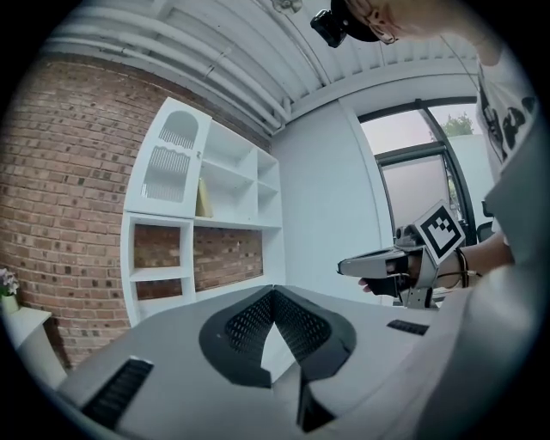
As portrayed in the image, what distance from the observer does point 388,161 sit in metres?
1.048

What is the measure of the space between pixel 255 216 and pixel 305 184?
71.1 cm

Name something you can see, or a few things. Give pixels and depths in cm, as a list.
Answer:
- thin tan book (202,198): 61.9 cm

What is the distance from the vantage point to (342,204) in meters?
1.075

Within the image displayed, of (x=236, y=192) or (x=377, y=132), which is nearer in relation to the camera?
(x=236, y=192)

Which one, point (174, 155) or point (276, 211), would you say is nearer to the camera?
point (174, 155)

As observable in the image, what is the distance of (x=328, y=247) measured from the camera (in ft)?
3.625

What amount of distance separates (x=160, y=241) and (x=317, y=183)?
1361 millimetres

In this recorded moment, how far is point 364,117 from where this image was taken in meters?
1.182

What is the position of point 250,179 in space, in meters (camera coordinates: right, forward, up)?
(-0.176, 0.878, 0.289)

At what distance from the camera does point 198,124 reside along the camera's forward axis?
574 mm

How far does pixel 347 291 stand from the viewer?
0.947 m

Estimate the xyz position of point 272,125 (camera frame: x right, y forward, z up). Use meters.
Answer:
(-0.033, 1.376, 1.150)

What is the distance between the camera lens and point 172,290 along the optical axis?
0.608m

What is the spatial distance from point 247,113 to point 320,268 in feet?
5.891

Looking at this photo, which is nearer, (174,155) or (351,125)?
(174,155)

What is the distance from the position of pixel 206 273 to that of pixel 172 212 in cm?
55.9

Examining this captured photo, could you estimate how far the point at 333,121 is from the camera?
3.853 ft
